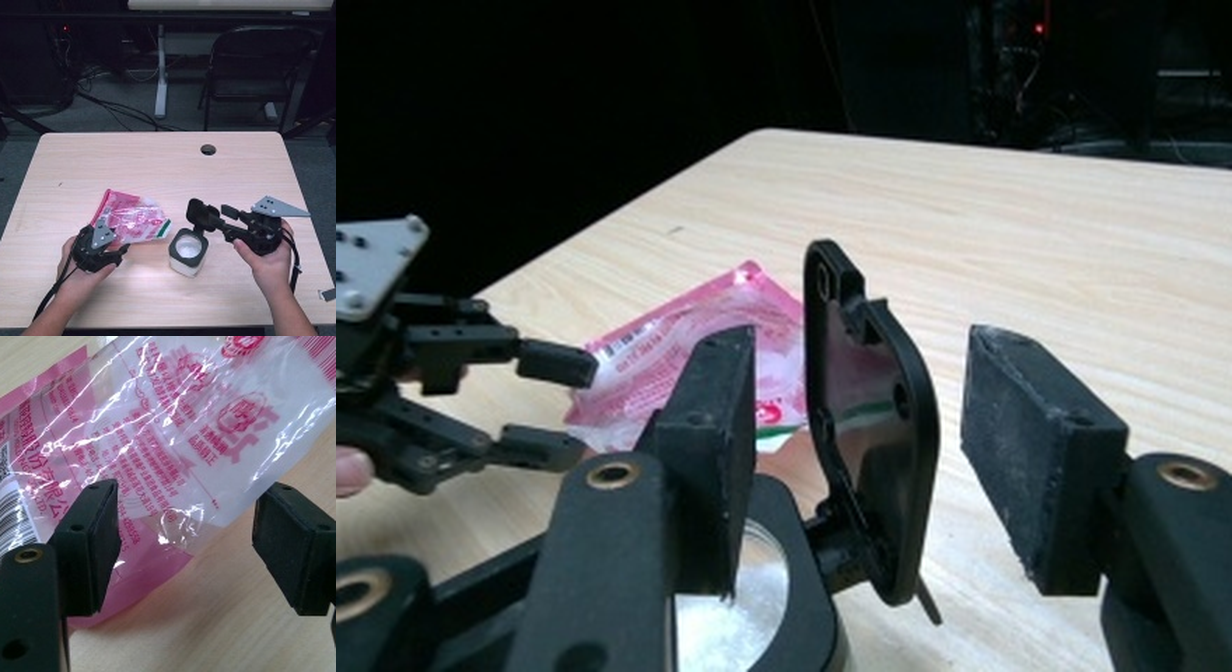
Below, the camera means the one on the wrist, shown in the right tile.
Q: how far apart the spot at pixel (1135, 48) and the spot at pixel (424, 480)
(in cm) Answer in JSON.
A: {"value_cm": 174.5}
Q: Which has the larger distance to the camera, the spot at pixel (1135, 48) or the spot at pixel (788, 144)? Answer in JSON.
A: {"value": "spot at pixel (1135, 48)"}
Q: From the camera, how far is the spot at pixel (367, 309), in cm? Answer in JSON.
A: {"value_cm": 22.7}
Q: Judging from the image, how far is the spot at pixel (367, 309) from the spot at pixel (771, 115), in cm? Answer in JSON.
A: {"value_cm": 147.2}
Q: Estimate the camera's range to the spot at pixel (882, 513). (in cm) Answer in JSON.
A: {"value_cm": 12.4}
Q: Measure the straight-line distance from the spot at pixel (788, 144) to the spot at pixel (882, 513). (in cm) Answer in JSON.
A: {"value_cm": 59.5}
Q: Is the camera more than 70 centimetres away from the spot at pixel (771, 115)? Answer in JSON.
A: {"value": true}
